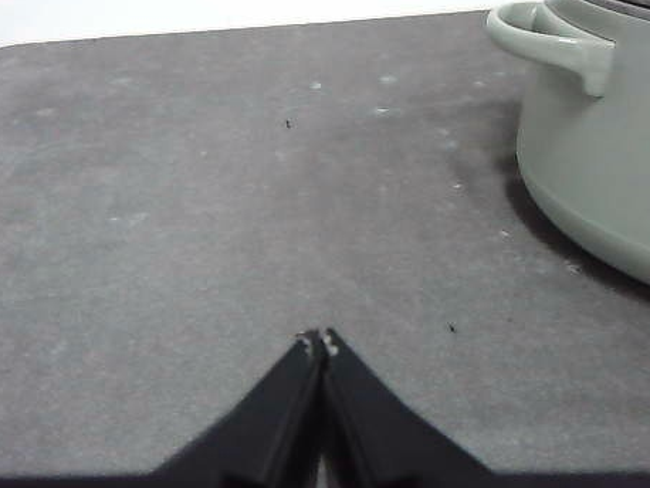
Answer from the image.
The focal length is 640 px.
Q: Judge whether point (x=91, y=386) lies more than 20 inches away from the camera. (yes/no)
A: No
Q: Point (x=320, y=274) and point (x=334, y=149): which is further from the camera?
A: Point (x=334, y=149)
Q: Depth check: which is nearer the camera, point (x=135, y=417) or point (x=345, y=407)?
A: Point (x=345, y=407)
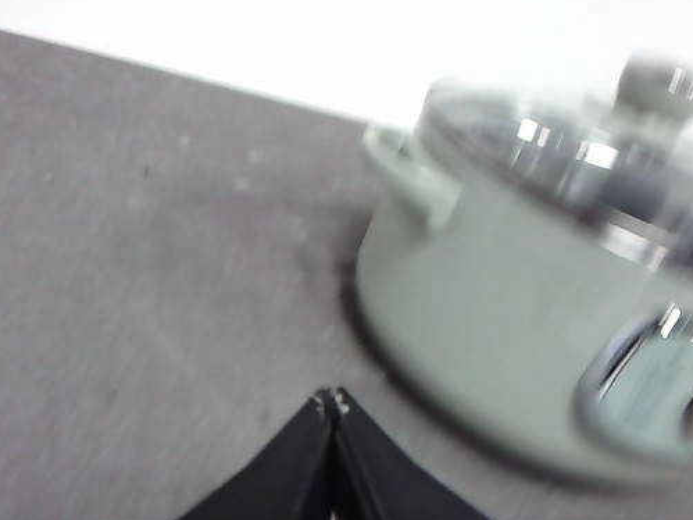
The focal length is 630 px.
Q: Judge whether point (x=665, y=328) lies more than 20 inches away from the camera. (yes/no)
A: No
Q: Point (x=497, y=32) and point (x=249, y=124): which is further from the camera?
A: Point (x=497, y=32)
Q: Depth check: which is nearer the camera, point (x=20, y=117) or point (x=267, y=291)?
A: Point (x=267, y=291)
